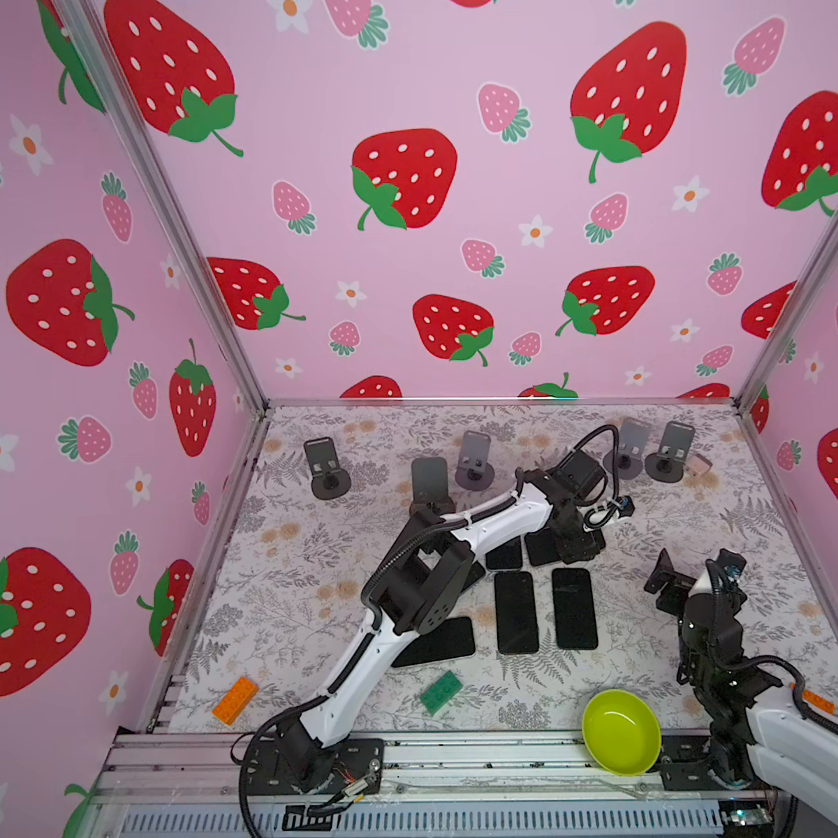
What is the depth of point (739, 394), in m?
1.260
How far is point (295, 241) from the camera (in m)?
0.953
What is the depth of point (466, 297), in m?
1.056
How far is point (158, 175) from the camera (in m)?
0.837
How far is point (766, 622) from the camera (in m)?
0.894
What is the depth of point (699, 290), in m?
1.057
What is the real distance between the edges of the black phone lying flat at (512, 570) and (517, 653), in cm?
14.4
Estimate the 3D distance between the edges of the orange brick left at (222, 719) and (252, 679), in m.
0.066
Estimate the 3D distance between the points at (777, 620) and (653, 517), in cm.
27.2
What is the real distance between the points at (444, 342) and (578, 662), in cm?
71.6
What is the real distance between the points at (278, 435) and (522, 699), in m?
0.770
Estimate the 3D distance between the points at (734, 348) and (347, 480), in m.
0.918
